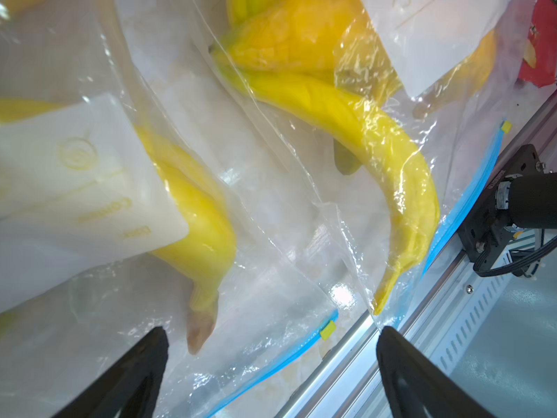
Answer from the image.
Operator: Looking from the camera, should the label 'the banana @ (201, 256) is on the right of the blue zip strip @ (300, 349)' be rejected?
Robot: yes
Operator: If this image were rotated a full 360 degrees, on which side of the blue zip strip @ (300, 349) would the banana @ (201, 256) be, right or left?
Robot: left
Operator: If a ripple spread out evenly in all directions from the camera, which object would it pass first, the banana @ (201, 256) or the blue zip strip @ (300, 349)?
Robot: the banana
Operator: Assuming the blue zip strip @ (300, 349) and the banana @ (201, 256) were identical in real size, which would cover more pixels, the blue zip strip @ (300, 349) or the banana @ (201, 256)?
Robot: the banana
